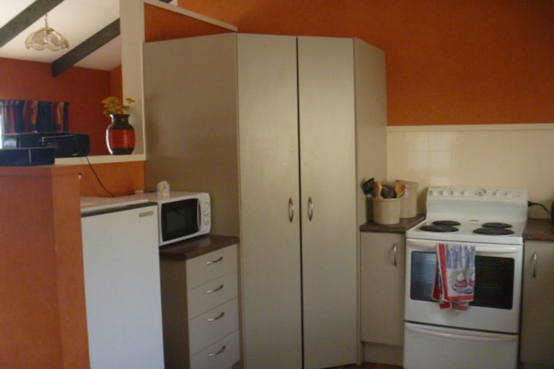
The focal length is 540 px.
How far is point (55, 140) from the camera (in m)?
2.72
